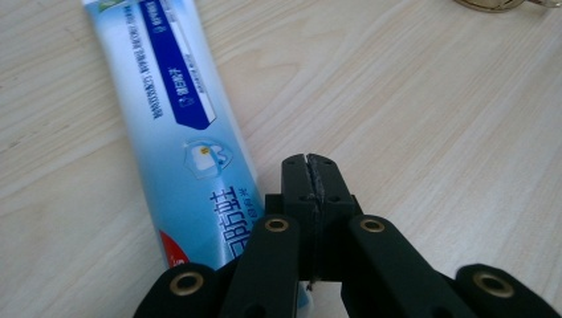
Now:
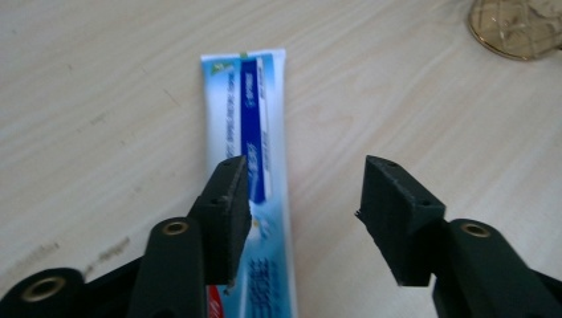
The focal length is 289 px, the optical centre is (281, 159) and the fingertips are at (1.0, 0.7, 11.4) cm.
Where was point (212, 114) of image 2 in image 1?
[112, 50]
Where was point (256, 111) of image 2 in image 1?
[170, 35]
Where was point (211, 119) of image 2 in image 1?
[112, 55]
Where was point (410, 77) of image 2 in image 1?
[367, 23]
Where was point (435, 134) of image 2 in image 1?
[394, 84]
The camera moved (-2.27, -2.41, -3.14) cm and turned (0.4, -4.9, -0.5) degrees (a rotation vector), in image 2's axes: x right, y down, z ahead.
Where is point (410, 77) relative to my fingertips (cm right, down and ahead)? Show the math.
Same point in image 1: (367, 23)
Lens distortion: small
Corrected for the turn = (367, 23) rotated by (-0.4, 4.9, 0.5) degrees = (396, 22)
Parallax in y = 22 - 77 = -55 px
Pixels from centre = 22 - 159 = -137 px
Depth = (focal length × move down - pixels from centre × move ahead) / parallax = (289 × (-2.41) - (-137) × (-3.14)) / (-55) = (-696.49 - 430.18) / (-55) = -1126.67 / (-55) = 20.5 cm
Right of the camera = (x - centre x) × depth / focal length = (410 - 281) × 20.5 / 289 = 9.2 cm
Down from the camera = (y - centre y) × depth / focal length = (77 - 159) × 20.5 / 289 = -5.8 cm
From the fingertips = (right, down, depth) - fingertips = (9.2, -5.8, 20.5) - (1.0, 0.7, 11.4) = (8.2, -6.5, 9.1) cm
If I closed now, would that point be between the fingertips? no
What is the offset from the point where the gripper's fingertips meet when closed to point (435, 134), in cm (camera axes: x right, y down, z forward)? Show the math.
Same point in image 1: (394, 84)
Lens distortion: small
Corrected for the turn = (394, 84) rotated by (-0.4, 4.9, 0.5) degrees = (424, 84)
Parallax in y = 84 - 134 = -50 px
Pixels from centre = 84 - 159 = -75 px
Depth = (focal length × move down - pixels from centre × move ahead) / parallax = (289 × (-2.41) - (-75) × (-3.14)) / (-50) = (-696.49 - 235.5) / (-50) = -931.99 / (-50) = 18.6 cm
Right of the camera = (x - centre x) × depth / focal length = (435 - 281) × 18.6 / 289 = 9.9 cm
Down from the camera = (y - centre y) × depth / focal length = (134 - 159) × 18.6 / 289 = -1.6 cm
From the fingertips = (right, down, depth) - fingertips = (9.9, -1.6, 18.6) - (1.0, 0.7, 11.4) = (8.9, -2.3, 7.2) cm
If I closed now, would that point be between the fingertips? no
